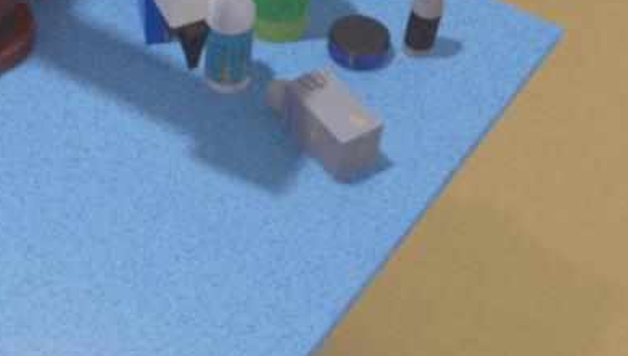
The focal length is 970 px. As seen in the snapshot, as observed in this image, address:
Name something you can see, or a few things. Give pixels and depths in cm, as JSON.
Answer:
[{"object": "box", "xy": [330, 123], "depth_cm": 118.7}, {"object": "bottle", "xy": [229, 34], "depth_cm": 122.0}]

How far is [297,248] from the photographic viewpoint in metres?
1.154

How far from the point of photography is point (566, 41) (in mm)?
2615

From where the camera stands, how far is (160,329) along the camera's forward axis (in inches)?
41.91

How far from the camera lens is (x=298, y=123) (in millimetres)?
1237

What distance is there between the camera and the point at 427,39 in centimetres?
135.5

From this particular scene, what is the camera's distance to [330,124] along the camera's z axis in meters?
1.185

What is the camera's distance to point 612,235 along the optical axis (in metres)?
2.220

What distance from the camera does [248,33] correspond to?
4.054 feet
